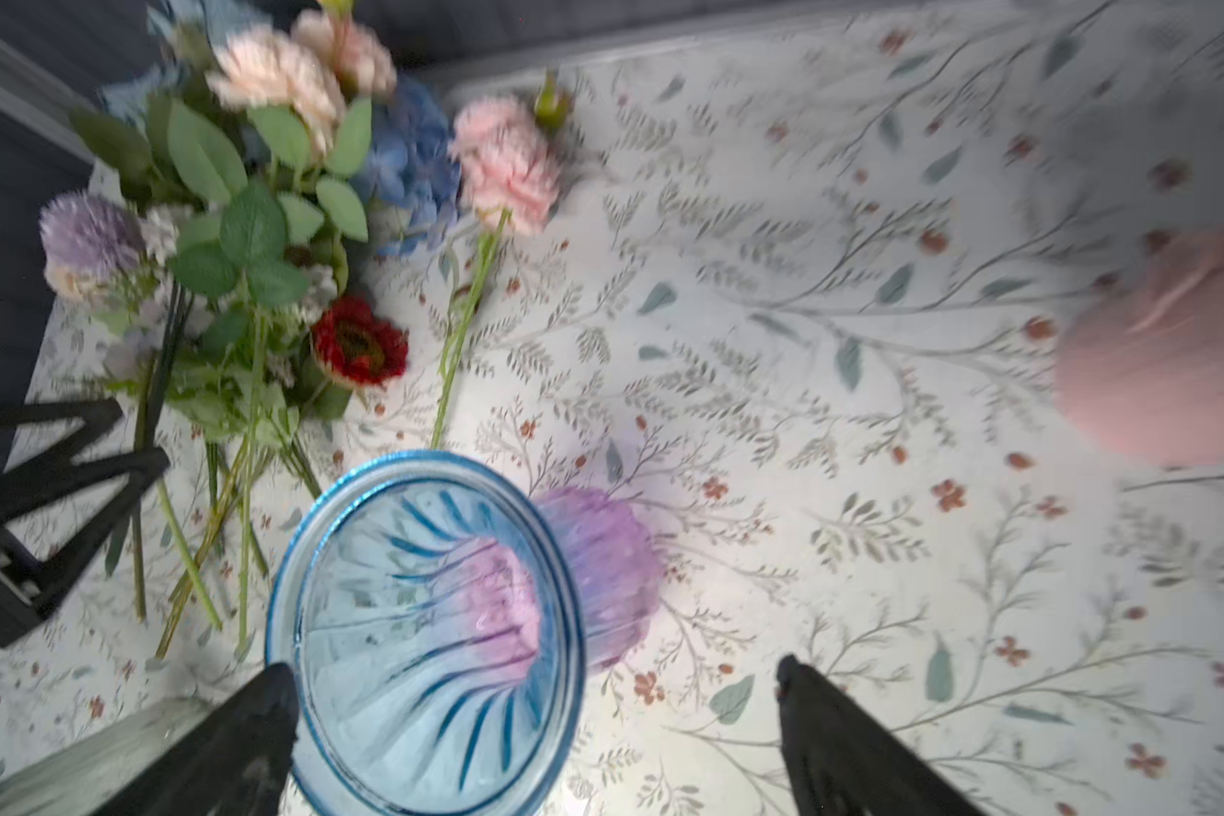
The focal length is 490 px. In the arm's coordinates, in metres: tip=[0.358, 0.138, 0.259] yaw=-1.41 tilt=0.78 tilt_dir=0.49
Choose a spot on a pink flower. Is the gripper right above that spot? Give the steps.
Pink flower: pixel (510, 168)
Where the gripper would land: (571, 660)
Gap right in the picture ≈ -0.069 m
Gap up in the picture ≈ 0.259 m
Picture right, in the arm's axes = (cos(yaw), sin(yaw)) = (cos(-1.41), sin(-1.41)) = (0.160, -0.987)
Picture up, in the arm's axes = (-sin(yaw), cos(yaw)) = (0.987, 0.160)
Move = gap right × picture right + gap up × picture up = -0.069 × (0.160, -0.987) + 0.259 × (0.987, 0.160) = (0.245, 0.110) m
New position = tip + move = (0.358, 0.138) + (0.245, 0.110) = (0.603, 0.248) m
Distance to move = √(0.245² + 0.110²) = 0.269 m
Lined up (within 0.02 m)? 0.269 ≥ 0.02, so no
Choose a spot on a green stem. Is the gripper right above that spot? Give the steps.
Green stem: pixel (491, 240)
Where the gripper would land: (571, 660)
Gap right in the picture ≈ -0.103 m
Gap up in the picture ≈ 0.243 m
Picture right, in the arm's axes = (cos(yaw), sin(yaw)) = (cos(-1.41), sin(-1.41)) = (0.160, -0.987)
Picture up, in the arm's axes = (-sin(yaw), cos(yaw)) = (0.987, 0.160)
Move = gap right × picture right + gap up × picture up = -0.103 × (0.160, -0.987) + 0.243 × (0.987, 0.160) = (0.223, 0.141) m
New position = tip + move = (0.358, 0.138) + (0.223, 0.141) = (0.581, 0.279) m
Distance to move = √(0.223² + 0.141²) = 0.264 m
Lined up (within 0.02 m)? 0.264 ≥ 0.02, so no
